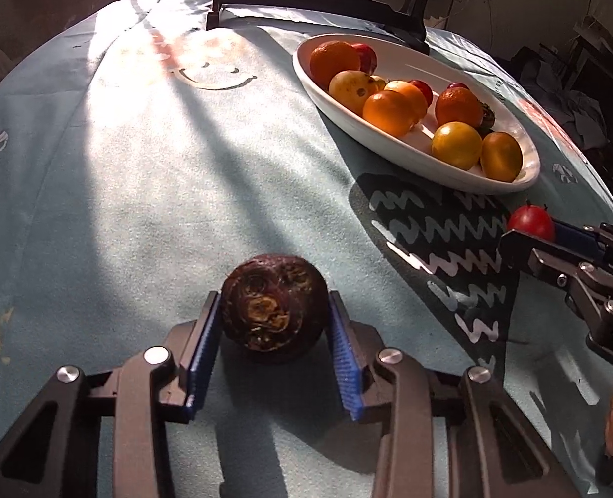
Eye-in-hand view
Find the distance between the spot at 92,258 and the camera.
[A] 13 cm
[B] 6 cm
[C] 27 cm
A
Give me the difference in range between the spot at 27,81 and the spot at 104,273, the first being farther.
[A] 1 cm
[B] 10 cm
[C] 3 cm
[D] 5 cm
D
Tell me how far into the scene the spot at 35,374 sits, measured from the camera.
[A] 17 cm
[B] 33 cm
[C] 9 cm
C
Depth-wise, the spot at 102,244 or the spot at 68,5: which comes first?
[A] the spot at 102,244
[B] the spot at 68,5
A
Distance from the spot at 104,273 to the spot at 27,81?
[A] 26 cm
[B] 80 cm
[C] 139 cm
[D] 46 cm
A
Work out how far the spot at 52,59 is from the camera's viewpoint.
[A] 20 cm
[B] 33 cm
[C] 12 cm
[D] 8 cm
A
